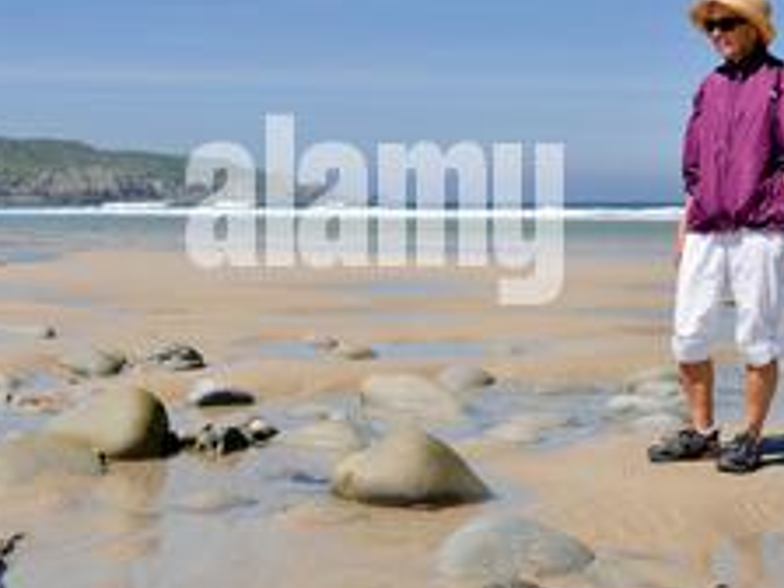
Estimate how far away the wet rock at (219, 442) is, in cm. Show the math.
Edges: (184, 440), (255, 441)
Physical span ≈ 37.8 cm
Span in the image = √((255 − 184)² + (441 − 440)²) = 71 px
Focal length ≈ 1400 px
Distance = focal length × physical span ÷ span in the image = 1400 × 37.8 ÷ 71 = 745.4 cm
